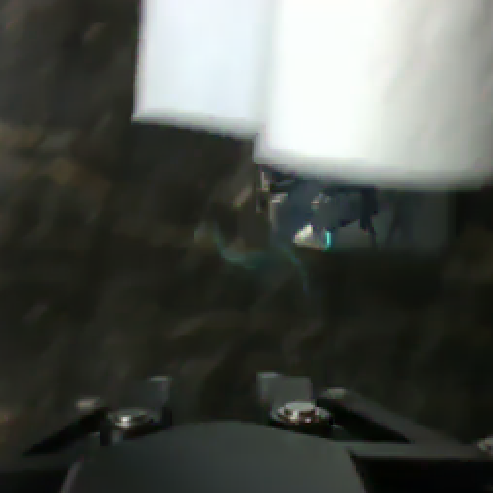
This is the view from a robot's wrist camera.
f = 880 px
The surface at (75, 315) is 0.00 m above the work surface.
